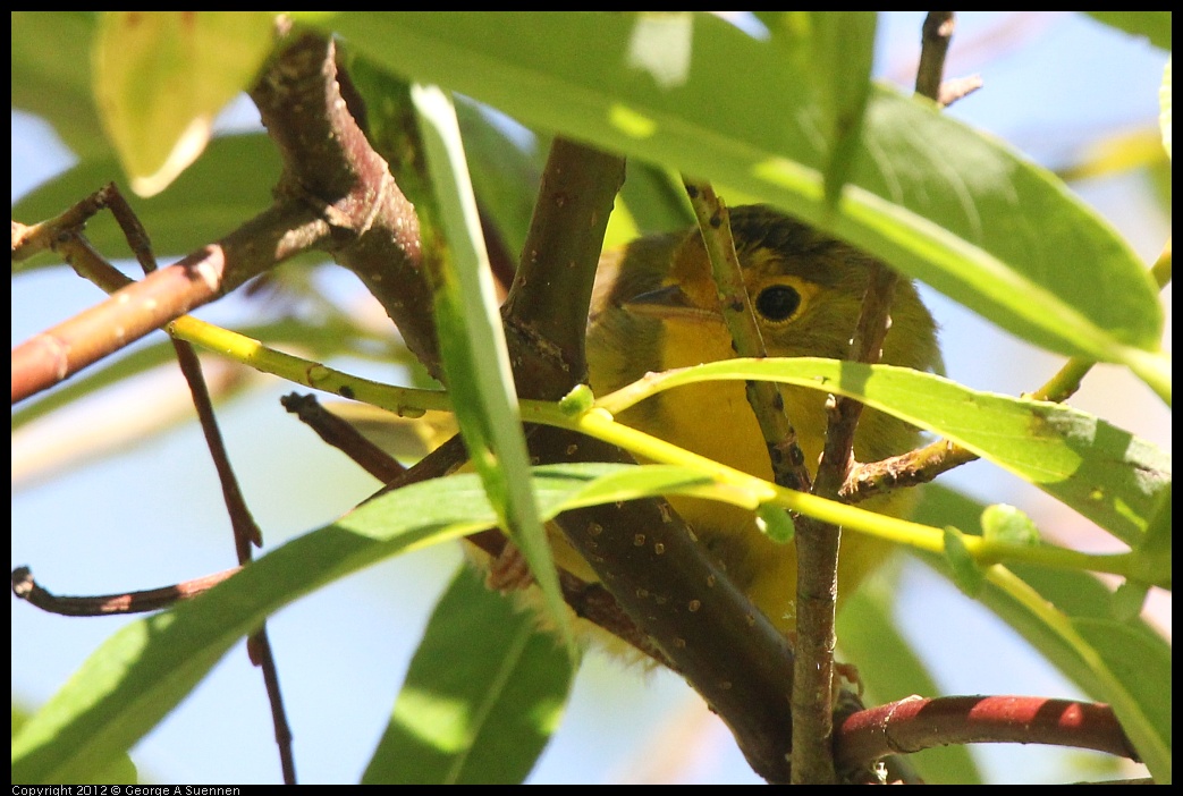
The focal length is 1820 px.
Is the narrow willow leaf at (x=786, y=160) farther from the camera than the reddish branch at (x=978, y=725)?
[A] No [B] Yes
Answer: [A]
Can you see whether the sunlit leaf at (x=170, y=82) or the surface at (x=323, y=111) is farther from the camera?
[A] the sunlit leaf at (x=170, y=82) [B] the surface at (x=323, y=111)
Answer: [B]
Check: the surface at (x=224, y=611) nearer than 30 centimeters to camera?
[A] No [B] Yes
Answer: [B]
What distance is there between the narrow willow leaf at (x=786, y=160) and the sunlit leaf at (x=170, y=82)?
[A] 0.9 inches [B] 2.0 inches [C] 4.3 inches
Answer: [B]
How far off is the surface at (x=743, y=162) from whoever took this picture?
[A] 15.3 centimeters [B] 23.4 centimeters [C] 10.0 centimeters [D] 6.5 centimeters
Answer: [A]
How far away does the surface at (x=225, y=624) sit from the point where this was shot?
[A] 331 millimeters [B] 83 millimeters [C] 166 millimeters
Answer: [C]
